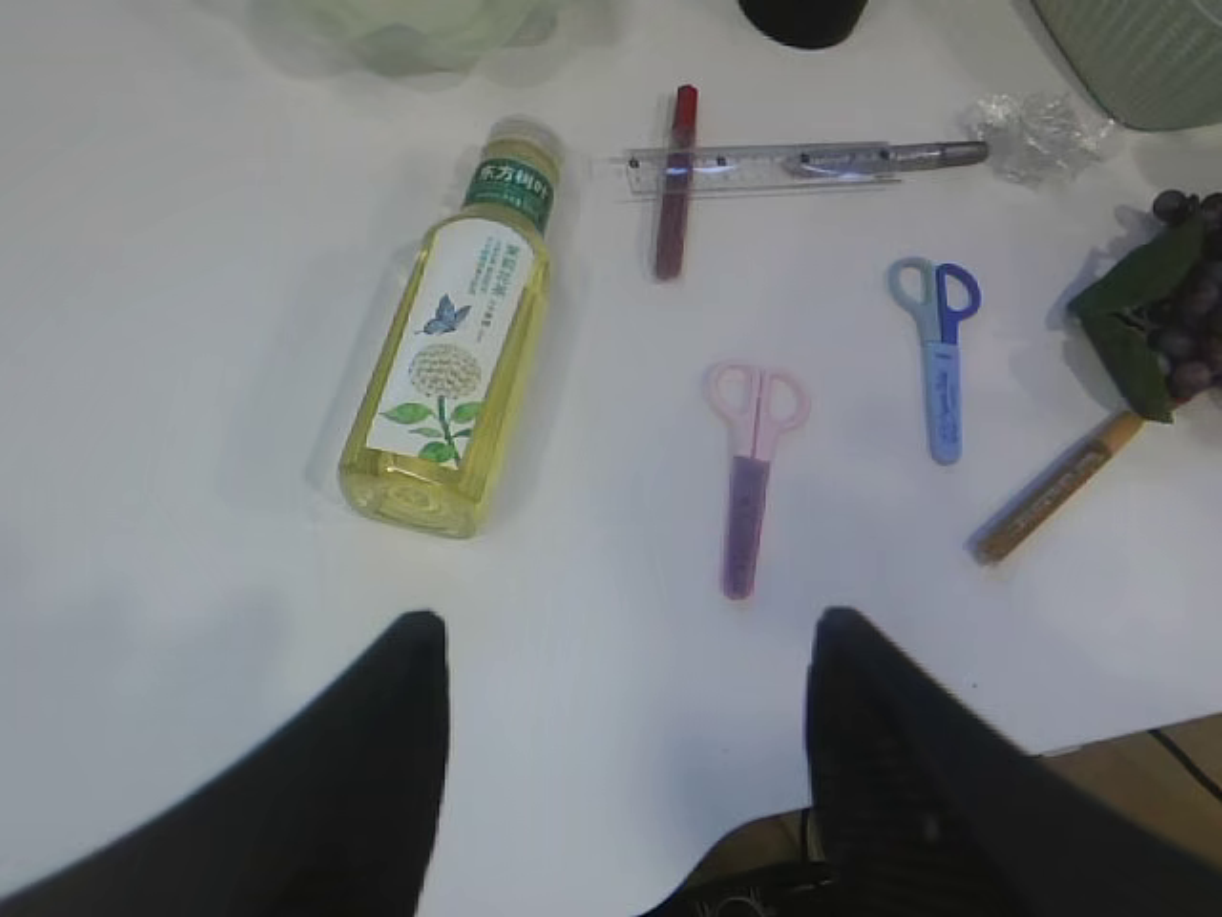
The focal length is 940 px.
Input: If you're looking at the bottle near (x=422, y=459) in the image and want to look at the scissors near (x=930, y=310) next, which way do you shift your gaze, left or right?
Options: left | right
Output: right
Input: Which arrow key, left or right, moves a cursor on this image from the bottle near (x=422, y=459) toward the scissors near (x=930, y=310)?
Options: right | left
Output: right
